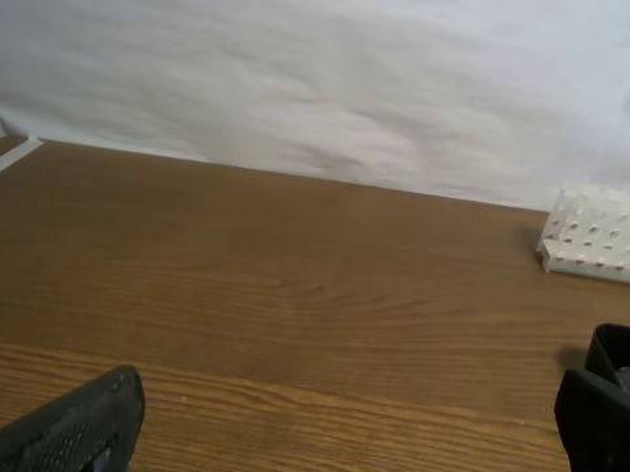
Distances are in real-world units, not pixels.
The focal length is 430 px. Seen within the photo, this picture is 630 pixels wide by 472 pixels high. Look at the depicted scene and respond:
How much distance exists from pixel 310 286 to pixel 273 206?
17.0cm

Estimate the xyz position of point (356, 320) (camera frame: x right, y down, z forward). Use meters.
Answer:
(0.037, 0.075, 0.375)

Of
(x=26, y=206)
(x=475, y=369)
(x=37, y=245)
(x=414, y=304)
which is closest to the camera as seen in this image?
(x=475, y=369)

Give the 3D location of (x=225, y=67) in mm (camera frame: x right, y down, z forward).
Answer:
(-121, -229, 588)

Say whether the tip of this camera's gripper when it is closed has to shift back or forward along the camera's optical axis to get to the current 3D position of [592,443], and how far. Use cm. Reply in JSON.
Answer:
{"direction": "back", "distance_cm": 2.0}

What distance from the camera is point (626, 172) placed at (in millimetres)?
564

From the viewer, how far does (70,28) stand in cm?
59.9

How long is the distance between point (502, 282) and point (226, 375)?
0.30 m

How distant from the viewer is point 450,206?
596mm

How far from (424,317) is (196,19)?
0.47m

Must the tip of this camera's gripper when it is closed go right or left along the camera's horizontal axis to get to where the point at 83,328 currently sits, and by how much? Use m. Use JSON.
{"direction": "left", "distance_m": 0.189}

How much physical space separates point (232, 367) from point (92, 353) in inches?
4.10

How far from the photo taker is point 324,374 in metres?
0.32

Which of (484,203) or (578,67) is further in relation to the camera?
(484,203)

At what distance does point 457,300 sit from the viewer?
0.41 meters

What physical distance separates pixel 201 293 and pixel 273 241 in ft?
0.37

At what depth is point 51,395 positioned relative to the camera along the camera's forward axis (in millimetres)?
292

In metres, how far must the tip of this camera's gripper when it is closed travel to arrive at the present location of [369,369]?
0.24

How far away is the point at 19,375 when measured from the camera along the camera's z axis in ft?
1.00

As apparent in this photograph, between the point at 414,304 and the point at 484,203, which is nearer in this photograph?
the point at 414,304

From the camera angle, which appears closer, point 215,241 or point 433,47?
point 215,241

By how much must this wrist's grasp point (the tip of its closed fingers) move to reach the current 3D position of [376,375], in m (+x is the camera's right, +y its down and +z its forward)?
(0.040, 0.071, 0.228)

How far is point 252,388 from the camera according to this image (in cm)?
30.6

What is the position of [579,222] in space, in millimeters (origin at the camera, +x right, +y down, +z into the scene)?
(278, -15, 426)

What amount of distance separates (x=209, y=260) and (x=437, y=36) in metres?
0.39

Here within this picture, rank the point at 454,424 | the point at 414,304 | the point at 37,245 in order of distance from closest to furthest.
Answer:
the point at 454,424 < the point at 414,304 < the point at 37,245

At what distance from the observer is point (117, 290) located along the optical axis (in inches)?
15.33
